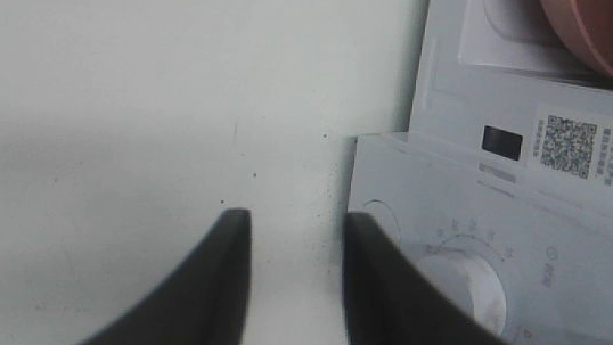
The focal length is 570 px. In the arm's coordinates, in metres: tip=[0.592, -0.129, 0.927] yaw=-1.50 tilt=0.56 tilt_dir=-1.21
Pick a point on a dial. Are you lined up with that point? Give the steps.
Dial: pixel (467, 279)
Spot straight below the gripper: (112, 110)
Offset right in the picture ≈ 0.099 m
Offset up in the picture ≈ -0.054 m
Picture right, in the arm's axes = (cos(yaw), sin(yaw)) = (cos(-1.50), sin(-1.50)) = (0.071, -0.997)
Picture up, in the arm's axes = (-sin(yaw), cos(yaw)) = (0.997, 0.071)
Move = offset right · picture right + offset up · picture up = 0.099 · (0.071, -0.997) + (-0.054) · (0.997, 0.071) = (-0.047, -0.103) m
Target = tip + move = (0.592, -0.129) + (-0.047, -0.103) = (0.545, -0.232) m
Distance to move = √((-0.047)² + (-0.103)²) = 0.113 m
Lined up (within 0.02 m)? 0.113 ≥ 0.02, so no
